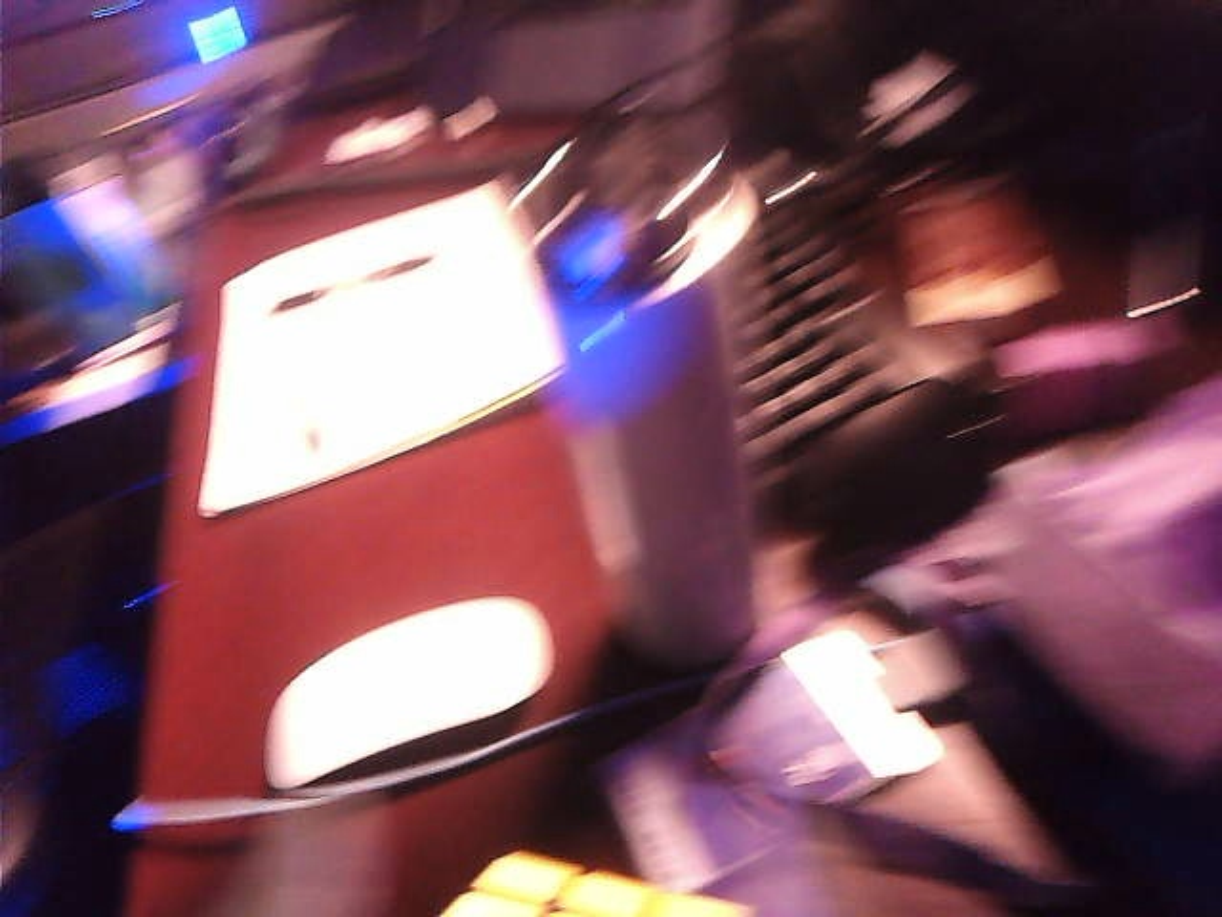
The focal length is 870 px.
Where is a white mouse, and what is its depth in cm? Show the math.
Position in the image: (447, 667)
Edges: (268, 731), (547, 630)
Span in the image = √((547 - 268)² + (731 - 630)²) = 297 px
True span ≈ 12.7 cm
Distance = focal length · true span / span in the image = 870 · 12.7 / 297 = 37.2 cm
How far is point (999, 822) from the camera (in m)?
0.29
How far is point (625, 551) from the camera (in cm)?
32.1
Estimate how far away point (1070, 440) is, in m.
0.40
